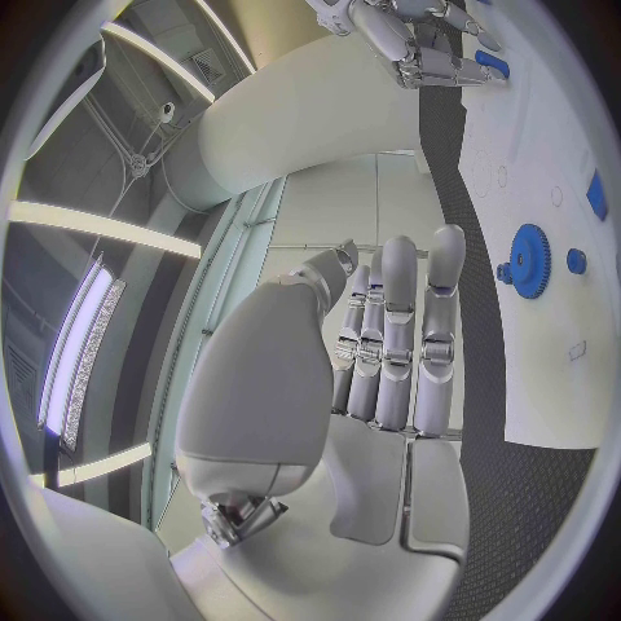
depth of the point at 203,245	143.5 cm
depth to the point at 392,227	102.9 cm
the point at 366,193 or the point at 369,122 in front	the point at 369,122
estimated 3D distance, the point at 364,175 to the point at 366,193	19.5 cm
